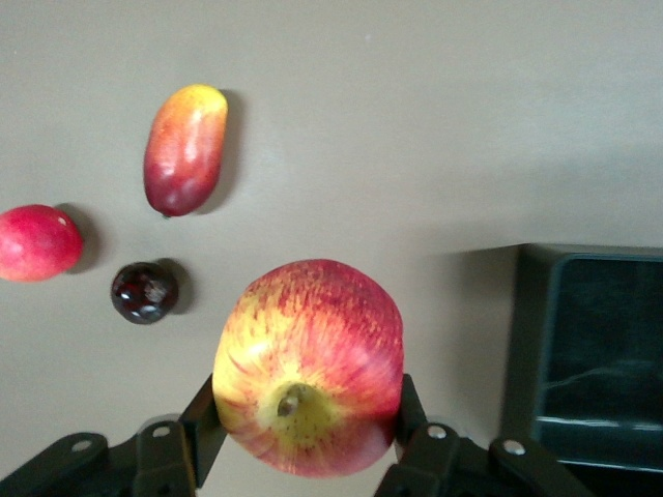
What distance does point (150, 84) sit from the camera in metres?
0.386

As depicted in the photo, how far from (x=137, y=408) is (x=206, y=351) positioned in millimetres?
117

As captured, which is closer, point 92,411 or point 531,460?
point 531,460

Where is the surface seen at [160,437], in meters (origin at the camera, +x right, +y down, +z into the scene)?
(-0.048, 0.051, 0.110)

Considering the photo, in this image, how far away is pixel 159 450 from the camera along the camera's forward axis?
104 mm

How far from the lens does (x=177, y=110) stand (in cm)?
33.8

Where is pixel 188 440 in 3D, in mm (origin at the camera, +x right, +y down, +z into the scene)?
(-44, 56, 120)

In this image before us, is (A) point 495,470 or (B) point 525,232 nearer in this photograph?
(A) point 495,470

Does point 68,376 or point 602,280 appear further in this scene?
point 68,376

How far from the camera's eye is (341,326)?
12.2 centimetres

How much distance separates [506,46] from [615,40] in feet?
0.285

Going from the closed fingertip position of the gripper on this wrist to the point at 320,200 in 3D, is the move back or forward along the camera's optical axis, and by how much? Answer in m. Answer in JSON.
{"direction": "forward", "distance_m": 0.221}

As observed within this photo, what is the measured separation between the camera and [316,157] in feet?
1.242

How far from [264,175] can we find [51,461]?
1.035 ft

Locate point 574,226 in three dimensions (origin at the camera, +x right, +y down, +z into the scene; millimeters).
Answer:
(217, -24, 362)

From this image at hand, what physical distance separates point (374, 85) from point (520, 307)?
9.36 inches

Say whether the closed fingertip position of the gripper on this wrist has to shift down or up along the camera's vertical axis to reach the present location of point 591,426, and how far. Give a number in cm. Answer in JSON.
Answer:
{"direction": "down", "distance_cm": 10.8}

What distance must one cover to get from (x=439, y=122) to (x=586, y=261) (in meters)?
0.184

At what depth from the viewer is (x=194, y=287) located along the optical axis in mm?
419

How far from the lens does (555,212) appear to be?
0.361 meters

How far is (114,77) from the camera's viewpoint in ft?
1.276

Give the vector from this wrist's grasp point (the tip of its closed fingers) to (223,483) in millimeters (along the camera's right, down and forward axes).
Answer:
(-119, 204, 297)

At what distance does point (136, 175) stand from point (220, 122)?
11.8 cm

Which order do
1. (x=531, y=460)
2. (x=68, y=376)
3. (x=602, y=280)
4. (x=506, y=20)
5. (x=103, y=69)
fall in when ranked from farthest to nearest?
(x=68, y=376), (x=103, y=69), (x=602, y=280), (x=506, y=20), (x=531, y=460)

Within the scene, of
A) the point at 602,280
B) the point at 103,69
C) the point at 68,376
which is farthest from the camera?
the point at 68,376

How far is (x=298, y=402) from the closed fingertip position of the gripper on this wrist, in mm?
44

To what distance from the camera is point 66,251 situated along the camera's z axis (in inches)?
15.37
